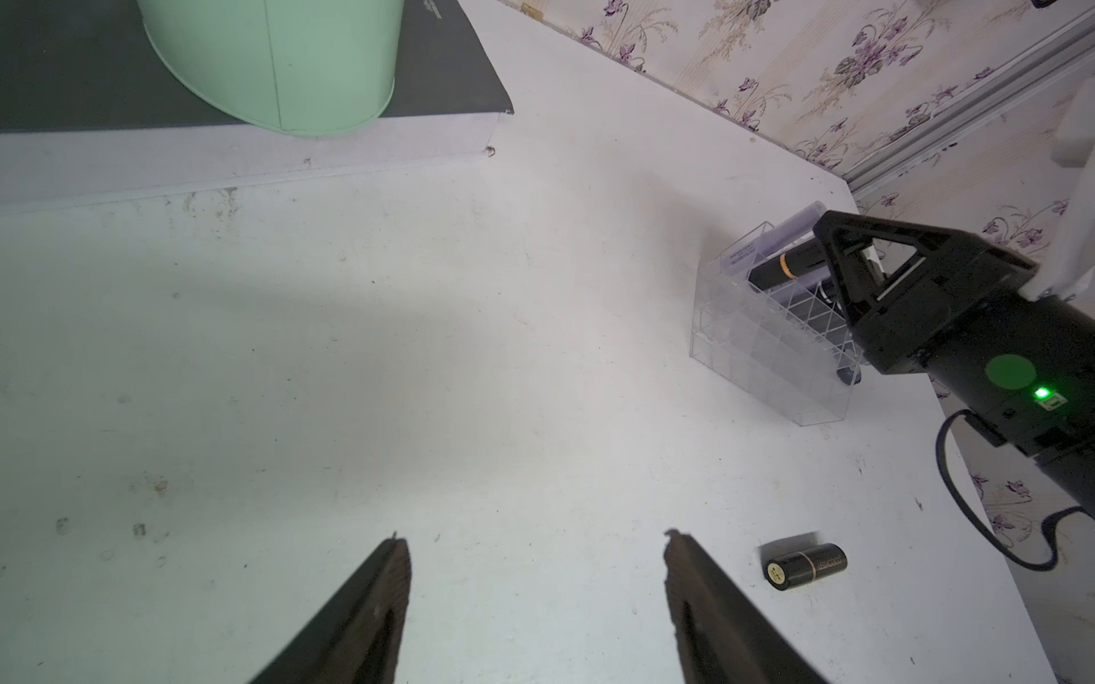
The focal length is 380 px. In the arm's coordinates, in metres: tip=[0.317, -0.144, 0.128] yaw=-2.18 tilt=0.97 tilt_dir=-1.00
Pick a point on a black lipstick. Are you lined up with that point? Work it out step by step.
Black lipstick: pixel (782, 269)
Where the gripper would land, going straight down: (424, 531)
Offset right in the picture ≈ 0.233 m
Offset up in the picture ≈ 0.168 m
Picture right, in the arm's axes = (cos(yaw), sin(yaw)) = (cos(-2.18), sin(-2.18)) = (-0.572, -0.820)
Picture up, in the arm's axes = (-sin(yaw), cos(yaw)) = (0.820, -0.572)
Move = offset right × picture right + offset up × picture up = 0.233 × (-0.572, -0.820) + 0.168 × (0.820, -0.572) = (0.004, -0.287) m
Goal = tip + move = (0.317, -0.144) + (0.004, -0.287) = (0.321, -0.431) m
Length of the move = √(0.004² + (-0.287)²) = 0.287 m
Lined up (within 0.02 m)? 0.287 ≥ 0.02, so no
